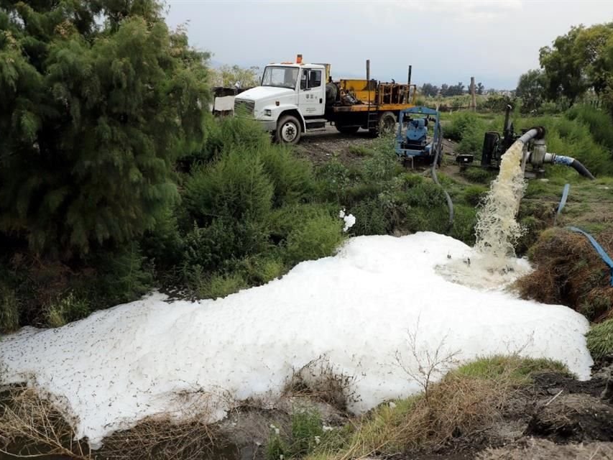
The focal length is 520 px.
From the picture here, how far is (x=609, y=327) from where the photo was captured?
6.25 metres

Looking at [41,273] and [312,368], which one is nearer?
[312,368]

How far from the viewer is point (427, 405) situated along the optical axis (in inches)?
188

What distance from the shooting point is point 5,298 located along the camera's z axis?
24.2 feet

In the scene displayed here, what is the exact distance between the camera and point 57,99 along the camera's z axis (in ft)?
21.0

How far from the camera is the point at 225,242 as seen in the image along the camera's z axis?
8.93 metres

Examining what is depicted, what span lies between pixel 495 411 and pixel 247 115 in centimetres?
906

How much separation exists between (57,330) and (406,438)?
16.9ft

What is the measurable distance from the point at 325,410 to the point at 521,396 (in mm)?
2090

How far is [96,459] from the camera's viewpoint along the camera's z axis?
5355mm

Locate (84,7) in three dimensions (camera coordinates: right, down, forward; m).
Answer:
(-3.06, -3.07, 7.28)

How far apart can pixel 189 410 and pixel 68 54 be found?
14.0ft

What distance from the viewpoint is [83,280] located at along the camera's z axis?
26.0ft

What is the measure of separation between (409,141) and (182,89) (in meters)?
7.48

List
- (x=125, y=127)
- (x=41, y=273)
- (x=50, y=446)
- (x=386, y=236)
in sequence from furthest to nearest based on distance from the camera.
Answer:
(x=386, y=236)
(x=41, y=273)
(x=125, y=127)
(x=50, y=446)

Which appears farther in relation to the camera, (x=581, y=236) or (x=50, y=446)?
(x=581, y=236)

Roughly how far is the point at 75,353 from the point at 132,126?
9.90 feet

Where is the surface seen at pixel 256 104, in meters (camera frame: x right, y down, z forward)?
(-1.25, -3.13, 13.07)

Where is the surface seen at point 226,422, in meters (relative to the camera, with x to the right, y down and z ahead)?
(-0.89, 2.14, 5.83)

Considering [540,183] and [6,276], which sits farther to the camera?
[540,183]

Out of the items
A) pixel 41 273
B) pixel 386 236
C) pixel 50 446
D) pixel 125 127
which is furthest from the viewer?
pixel 386 236

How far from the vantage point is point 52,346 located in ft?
22.9

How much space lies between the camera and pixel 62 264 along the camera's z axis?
315 inches
